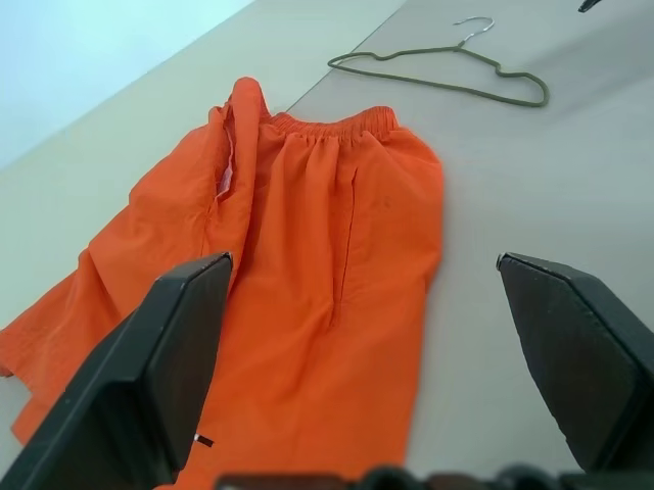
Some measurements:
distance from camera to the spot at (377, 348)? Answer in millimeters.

229 millimeters

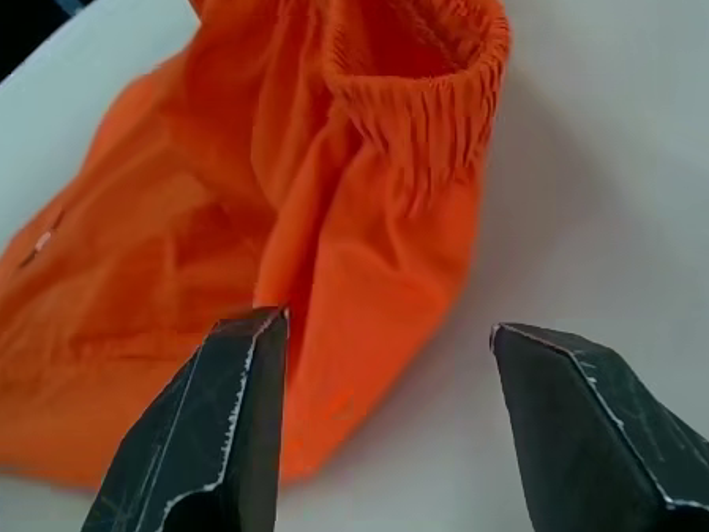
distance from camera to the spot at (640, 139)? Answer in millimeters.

197 millimeters

